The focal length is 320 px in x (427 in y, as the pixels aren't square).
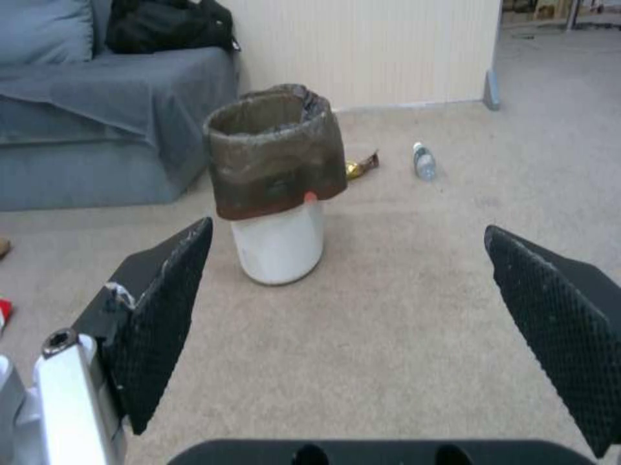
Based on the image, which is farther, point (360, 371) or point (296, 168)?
point (296, 168)

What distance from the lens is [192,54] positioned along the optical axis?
118.6cm

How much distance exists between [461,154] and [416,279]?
0.549 meters

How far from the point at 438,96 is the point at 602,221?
960 millimetres

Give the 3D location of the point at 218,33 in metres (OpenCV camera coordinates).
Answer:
(-0.385, -0.650, 1.342)

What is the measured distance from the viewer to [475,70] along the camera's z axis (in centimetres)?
147.8

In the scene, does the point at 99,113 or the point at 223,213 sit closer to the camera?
the point at 223,213

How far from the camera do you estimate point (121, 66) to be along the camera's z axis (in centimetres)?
106.3

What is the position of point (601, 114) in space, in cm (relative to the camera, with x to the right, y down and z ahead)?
(107.3, -33.6, 115.1)

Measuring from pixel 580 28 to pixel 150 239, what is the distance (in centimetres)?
312.3

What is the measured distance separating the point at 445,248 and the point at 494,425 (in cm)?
32.5

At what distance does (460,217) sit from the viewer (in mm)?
778

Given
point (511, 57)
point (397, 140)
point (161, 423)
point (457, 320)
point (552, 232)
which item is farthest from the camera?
point (511, 57)

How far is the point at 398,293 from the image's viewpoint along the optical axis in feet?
2.035

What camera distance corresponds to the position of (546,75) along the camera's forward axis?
157.1cm

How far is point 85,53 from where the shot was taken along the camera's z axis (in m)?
1.329

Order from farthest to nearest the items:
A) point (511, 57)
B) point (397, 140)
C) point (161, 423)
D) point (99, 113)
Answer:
point (511, 57)
point (397, 140)
point (99, 113)
point (161, 423)

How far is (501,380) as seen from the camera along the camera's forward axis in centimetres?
47.2

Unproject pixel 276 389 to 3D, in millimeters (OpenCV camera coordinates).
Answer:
(-52, 183, 505)

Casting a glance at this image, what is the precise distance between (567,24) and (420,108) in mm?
2132

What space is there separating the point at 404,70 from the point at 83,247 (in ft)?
4.595

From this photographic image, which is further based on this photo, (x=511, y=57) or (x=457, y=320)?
(x=511, y=57)

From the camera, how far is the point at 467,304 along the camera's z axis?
0.581 metres
